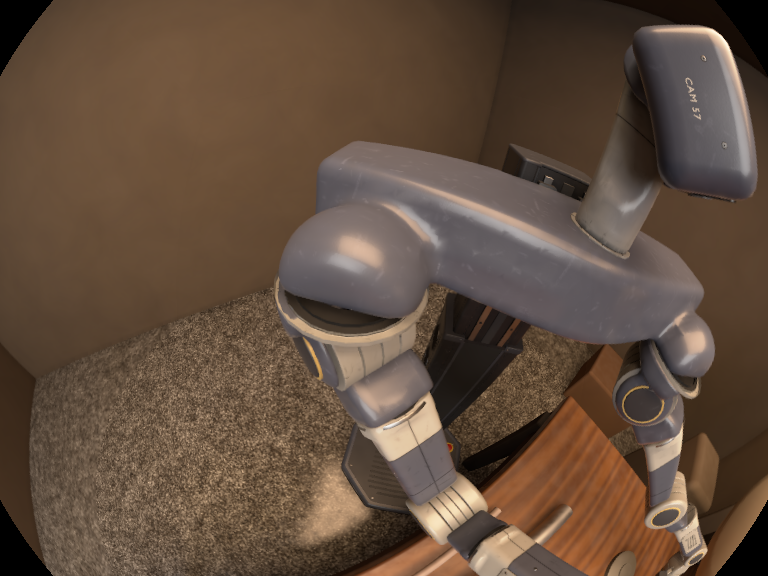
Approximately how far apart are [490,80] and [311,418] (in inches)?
110.41

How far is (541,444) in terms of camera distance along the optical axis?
0.53 m

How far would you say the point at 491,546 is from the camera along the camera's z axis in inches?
6.41

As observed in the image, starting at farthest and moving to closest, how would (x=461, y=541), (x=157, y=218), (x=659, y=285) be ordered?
(x=157, y=218), (x=461, y=541), (x=659, y=285)

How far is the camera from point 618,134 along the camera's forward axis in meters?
0.12

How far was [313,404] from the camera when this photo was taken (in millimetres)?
1312

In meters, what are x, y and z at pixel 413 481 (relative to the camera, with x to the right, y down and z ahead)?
(0.033, 0.217, 0.240)

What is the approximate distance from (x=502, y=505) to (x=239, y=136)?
1.82m

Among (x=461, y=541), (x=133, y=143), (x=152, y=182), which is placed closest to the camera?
(x=461, y=541)

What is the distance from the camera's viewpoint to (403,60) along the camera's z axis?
4.087ft

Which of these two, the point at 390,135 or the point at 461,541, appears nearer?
the point at 461,541

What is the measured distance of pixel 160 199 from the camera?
1.03 m

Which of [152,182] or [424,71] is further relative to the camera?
[424,71]

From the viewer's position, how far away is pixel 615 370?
1.23m

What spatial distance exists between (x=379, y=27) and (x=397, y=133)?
77.2 cm

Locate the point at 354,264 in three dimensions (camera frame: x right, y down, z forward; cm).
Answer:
(-1.8, -1.4, 15.9)

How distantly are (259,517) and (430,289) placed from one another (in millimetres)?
1916

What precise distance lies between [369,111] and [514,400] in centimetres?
204.2

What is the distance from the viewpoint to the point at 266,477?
975 millimetres

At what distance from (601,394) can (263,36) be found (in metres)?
2.77

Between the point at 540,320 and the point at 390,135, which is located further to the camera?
the point at 390,135

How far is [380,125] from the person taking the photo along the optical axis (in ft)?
5.00

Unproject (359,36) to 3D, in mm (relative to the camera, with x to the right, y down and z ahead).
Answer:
(-140, -1435, 1018)
